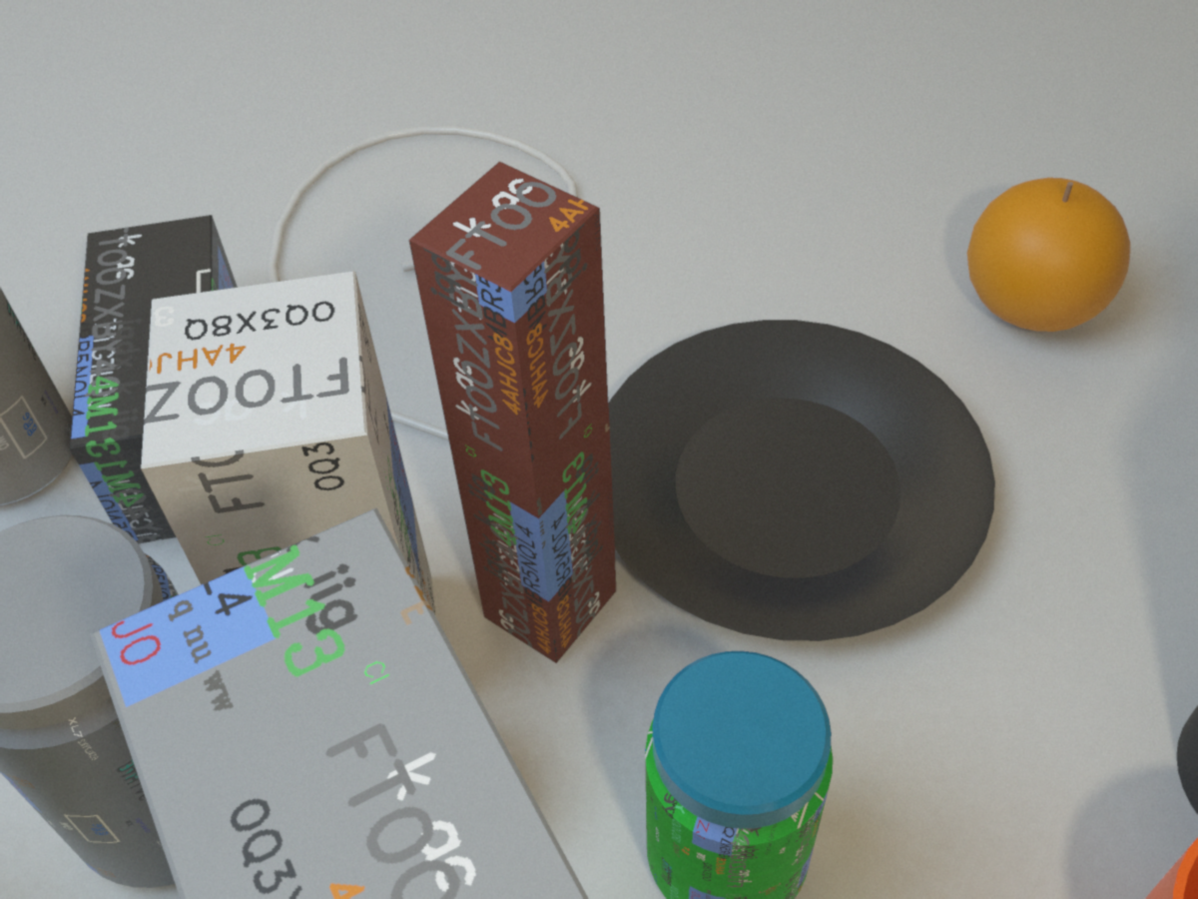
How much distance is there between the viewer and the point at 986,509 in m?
0.563

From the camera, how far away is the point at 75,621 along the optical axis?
1.296 ft

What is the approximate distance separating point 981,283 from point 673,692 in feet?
1.013

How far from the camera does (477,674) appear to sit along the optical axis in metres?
0.542

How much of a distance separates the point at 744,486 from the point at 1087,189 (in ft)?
0.714

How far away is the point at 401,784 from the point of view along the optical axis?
0.194 meters

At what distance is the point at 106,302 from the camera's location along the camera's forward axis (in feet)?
1.907

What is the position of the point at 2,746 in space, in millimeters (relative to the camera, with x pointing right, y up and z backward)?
(-180, -89, -392)

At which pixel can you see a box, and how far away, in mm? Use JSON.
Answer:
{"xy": [525, 398], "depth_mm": 409}

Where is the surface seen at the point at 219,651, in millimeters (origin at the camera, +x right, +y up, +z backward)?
(-61, -32, -209)

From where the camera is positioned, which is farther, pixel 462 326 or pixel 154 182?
pixel 154 182

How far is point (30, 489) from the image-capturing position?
600mm

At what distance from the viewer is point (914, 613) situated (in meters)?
0.532

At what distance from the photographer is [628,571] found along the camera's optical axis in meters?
0.570

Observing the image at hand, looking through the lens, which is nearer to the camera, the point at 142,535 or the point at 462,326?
the point at 462,326

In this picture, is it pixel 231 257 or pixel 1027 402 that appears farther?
pixel 231 257

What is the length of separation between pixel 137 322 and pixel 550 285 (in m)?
0.264

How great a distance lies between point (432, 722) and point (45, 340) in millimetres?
545
